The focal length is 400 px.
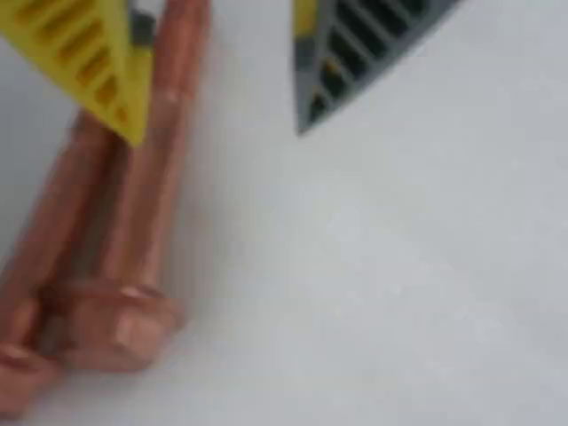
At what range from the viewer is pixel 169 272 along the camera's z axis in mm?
160

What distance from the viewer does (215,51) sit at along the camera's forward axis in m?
0.148

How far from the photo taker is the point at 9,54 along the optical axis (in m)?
0.139

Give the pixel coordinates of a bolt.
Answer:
(119, 323)

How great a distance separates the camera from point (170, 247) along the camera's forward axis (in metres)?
0.158
